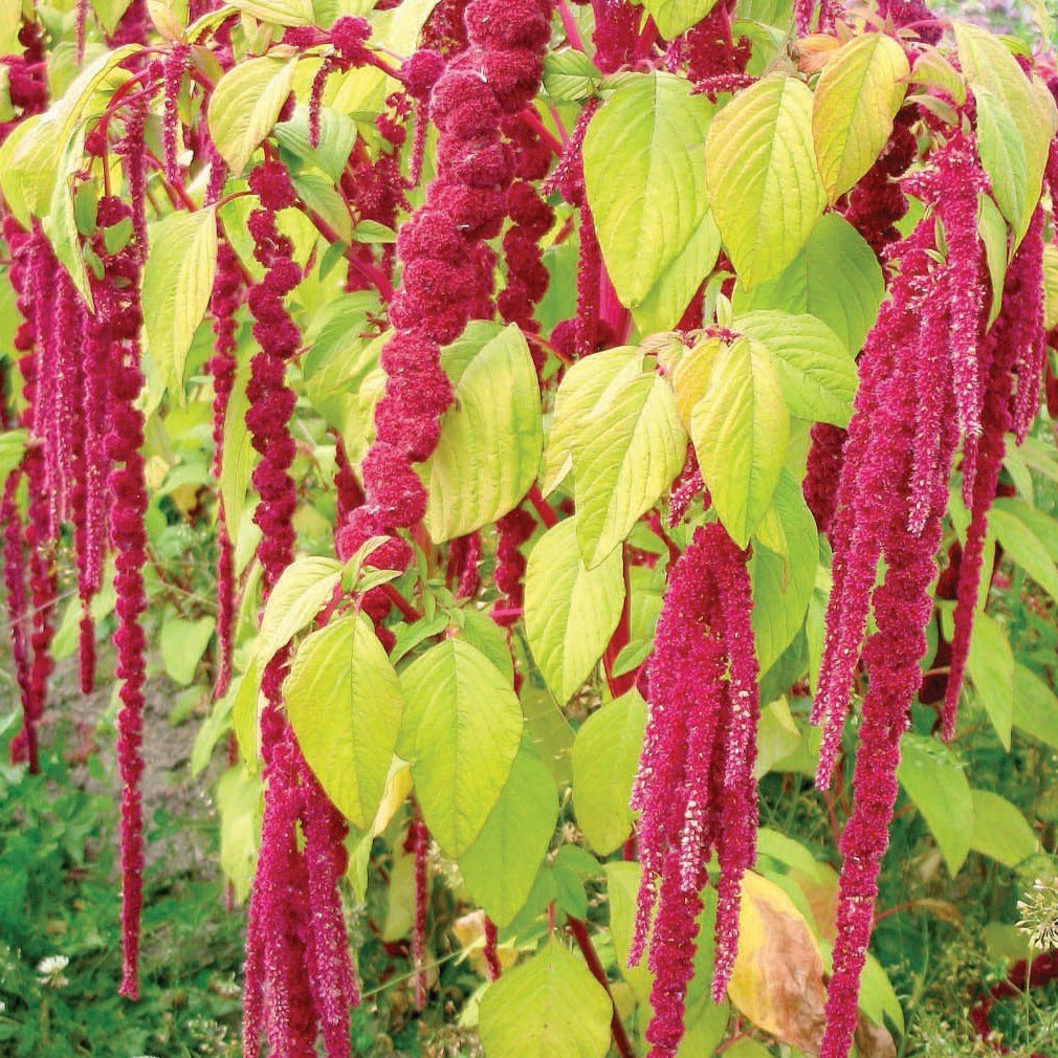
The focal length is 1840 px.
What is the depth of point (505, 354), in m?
0.889
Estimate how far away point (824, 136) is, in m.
0.806
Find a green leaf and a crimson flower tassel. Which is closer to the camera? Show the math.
Green leaf: at (646, 179), depth: about 88.9 cm
Crimson flower tassel: at (221, 400), depth: about 103.7 cm
Compare the depths: 88.9 < 103.7
Answer: green leaf
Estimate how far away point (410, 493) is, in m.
0.799
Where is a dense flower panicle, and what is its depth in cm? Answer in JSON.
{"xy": [992, 439], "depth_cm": 83.4}
